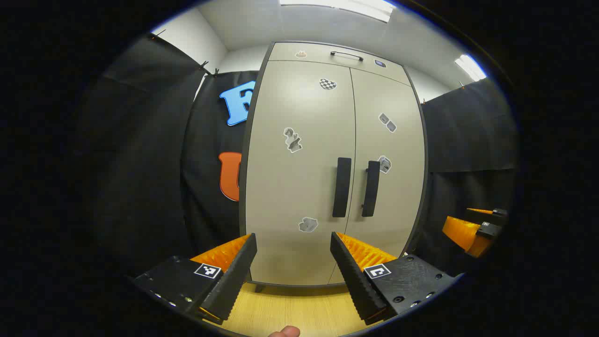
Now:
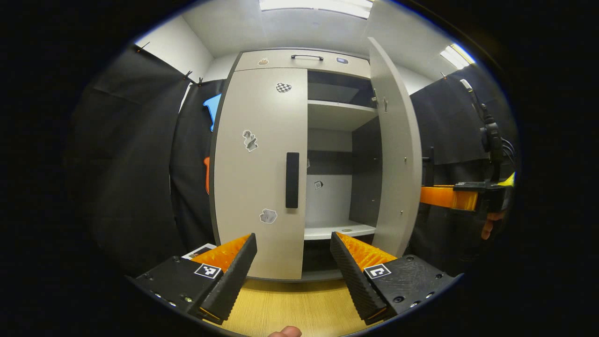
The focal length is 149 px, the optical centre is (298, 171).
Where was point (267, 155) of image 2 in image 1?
[313, 158]
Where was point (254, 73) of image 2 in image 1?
[293, 65]
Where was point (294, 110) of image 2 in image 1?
[340, 110]
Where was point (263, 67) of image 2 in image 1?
[302, 59]
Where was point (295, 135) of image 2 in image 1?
[343, 137]
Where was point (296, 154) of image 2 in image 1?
[348, 160]
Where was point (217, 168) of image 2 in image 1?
[251, 168]
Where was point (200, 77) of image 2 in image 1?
[217, 68]
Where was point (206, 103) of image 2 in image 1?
[222, 95]
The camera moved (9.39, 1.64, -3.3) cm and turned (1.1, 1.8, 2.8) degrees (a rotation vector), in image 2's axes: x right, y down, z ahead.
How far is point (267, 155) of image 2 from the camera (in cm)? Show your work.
Match in image 1: (313, 158)
Lens distortion: small
Without the rotation = (313, 158) rotated by (-1.1, -1.8, -2.8) degrees = (308, 160)
Disparity in x = 308 - 267 = 41 px
Pixels from centre = 308 - 298 = 10 px
Depth = (focal length * move right - pixels from centre * move ahead) / disparity = (149 * 9.39 - 10 * (-3.3)) / 41 = (1399.11 - (-33)) / 41 = 1432.11 / 41 = 34.9 cm
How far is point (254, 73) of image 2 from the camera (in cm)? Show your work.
Match in image 1: (293, 65)
Lens distortion: too large to triangulate
Estimated depth: about 35.3 cm
